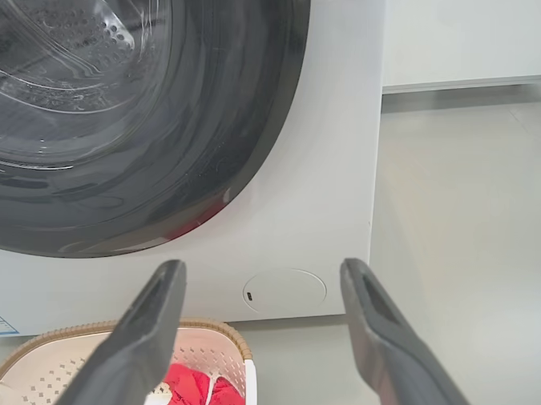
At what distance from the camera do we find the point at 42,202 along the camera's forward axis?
0.400 meters

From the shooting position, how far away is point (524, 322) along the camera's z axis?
517 mm

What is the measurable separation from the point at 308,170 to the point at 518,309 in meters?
0.387

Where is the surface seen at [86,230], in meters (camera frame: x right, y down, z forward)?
(-0.187, 0.028, 0.403)

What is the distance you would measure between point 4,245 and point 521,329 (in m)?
0.646

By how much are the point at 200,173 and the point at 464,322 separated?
419mm

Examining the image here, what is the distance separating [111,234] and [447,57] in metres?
0.852

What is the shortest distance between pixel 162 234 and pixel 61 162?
11.7cm

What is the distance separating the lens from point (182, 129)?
362 mm

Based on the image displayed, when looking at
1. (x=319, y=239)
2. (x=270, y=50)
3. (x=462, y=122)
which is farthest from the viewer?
(x=462, y=122)

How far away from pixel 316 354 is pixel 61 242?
1.137 ft

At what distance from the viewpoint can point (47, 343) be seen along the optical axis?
0.426 m

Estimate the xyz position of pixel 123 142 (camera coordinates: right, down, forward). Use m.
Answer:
(-0.138, -0.055, 0.382)

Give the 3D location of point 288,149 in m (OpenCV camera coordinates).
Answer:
(0.016, -0.050, 0.388)

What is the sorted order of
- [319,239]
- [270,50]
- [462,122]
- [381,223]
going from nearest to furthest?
[270,50]
[319,239]
[381,223]
[462,122]

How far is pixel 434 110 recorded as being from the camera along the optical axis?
3.520 ft

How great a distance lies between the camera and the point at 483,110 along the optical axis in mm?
1034

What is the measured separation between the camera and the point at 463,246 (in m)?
0.653

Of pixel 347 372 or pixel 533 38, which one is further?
pixel 533 38

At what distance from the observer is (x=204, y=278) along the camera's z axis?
49.1cm

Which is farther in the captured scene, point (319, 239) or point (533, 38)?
point (533, 38)

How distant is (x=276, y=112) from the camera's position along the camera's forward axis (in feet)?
1.134

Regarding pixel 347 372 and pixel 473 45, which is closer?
pixel 347 372
